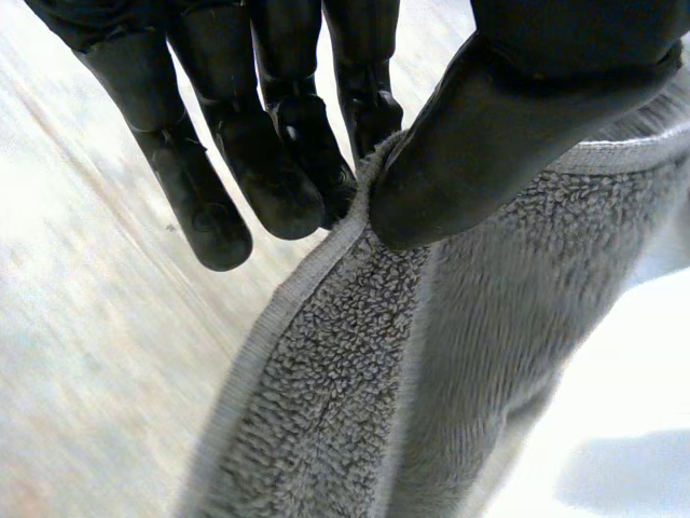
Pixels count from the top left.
### Less than 30 cm between the lens and point <83, 434>?
a: Yes
b: No
b

### Less than 69 cm between the lens and point <153, 484>?
a: No
b: Yes
b

### Less than 20 cm between the lens and point <138, 453>?
a: No
b: Yes
a

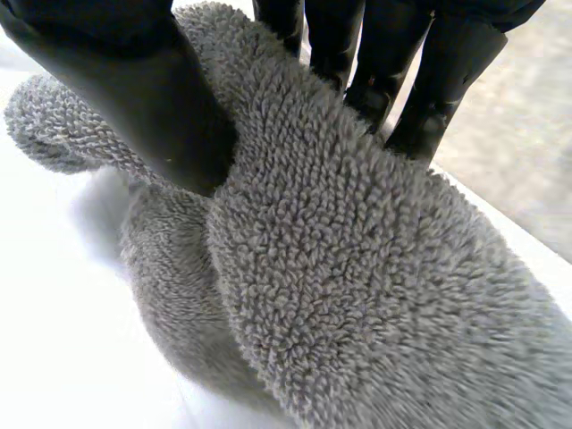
### Less than 94 cm between the lens and point <524, 214>?
a: Yes
b: No
a

### Less than 100 cm between the lens and point <493, 85>?
a: No
b: Yes
b

### Less than 20 cm between the lens and point <468, 98>?
a: Yes
b: No
b

